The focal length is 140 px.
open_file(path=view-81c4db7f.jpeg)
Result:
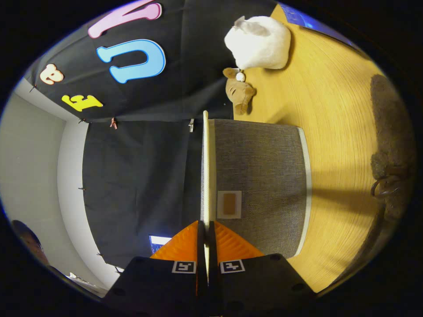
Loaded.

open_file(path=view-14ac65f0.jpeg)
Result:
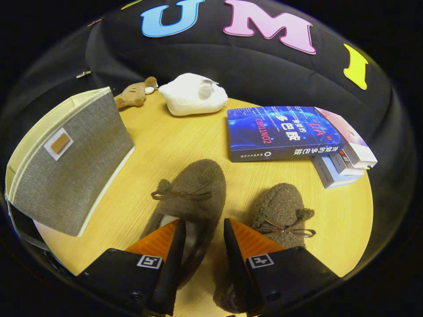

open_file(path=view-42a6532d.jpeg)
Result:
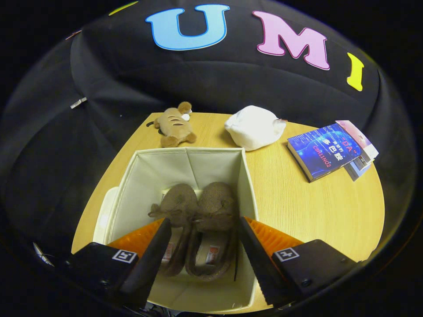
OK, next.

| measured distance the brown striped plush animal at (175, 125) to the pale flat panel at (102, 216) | 16.3 in |
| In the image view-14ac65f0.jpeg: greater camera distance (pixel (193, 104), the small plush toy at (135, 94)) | the small plush toy at (135, 94) |
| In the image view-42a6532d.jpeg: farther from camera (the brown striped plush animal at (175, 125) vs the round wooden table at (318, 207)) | the brown striped plush animal |
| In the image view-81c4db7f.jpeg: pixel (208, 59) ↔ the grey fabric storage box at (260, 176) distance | 24.2 in |
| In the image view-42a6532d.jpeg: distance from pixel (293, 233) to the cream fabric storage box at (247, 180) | 9.5 in |
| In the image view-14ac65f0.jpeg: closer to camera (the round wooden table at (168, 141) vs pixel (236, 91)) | the round wooden table at (168, 141) |
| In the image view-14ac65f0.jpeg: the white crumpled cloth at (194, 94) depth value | 12.9 in |
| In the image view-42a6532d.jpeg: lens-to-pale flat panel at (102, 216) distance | 12.0 in |
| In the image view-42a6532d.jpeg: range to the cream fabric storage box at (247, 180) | 7.5 in |
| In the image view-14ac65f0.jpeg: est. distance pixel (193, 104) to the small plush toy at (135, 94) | 10.9 in |
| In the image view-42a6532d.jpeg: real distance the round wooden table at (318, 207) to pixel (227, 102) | 22.8 in |
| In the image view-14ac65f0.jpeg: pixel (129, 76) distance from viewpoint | 24.4 in |
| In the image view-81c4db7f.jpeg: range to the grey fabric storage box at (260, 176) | 7.1 in |
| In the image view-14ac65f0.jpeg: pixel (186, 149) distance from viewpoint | 12.3 in |
